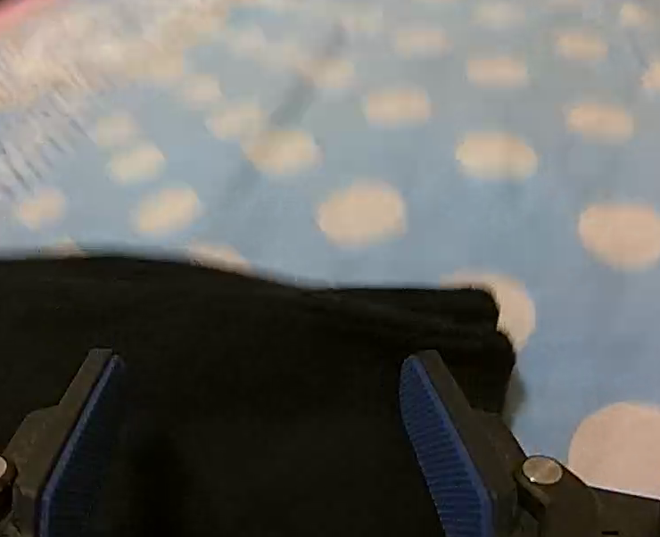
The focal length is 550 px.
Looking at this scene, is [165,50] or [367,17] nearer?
[367,17]

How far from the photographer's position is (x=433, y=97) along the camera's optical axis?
23.8 cm

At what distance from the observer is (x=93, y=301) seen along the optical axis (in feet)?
0.561

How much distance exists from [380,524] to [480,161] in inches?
5.35

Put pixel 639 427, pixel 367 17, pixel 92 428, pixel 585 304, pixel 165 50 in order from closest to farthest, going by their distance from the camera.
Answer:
pixel 92 428, pixel 639 427, pixel 585 304, pixel 367 17, pixel 165 50

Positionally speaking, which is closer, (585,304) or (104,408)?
(104,408)

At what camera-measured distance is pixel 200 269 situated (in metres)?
0.176

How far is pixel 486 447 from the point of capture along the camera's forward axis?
0.281 ft

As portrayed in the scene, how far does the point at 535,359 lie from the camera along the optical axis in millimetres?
138

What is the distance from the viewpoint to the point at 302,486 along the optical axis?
0.130 meters

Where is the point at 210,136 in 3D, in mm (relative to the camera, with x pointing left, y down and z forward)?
(59, -66, 262)

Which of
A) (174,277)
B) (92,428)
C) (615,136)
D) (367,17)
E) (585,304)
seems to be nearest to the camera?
(92,428)

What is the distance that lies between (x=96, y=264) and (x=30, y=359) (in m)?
0.043

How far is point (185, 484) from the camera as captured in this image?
0.448 feet

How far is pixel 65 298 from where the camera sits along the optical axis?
174mm

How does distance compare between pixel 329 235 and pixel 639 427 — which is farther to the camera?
pixel 329 235

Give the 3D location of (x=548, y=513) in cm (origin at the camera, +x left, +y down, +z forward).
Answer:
(-3.2, 3.6, 7.0)

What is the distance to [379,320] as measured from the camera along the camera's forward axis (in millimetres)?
147

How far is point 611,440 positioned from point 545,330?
3.7 cm

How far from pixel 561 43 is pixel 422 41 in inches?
3.09

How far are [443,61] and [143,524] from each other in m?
0.244

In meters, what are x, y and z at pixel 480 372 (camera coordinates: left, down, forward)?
(-0.039, 0.027, 0.135)

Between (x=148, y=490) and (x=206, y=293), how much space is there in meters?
0.062
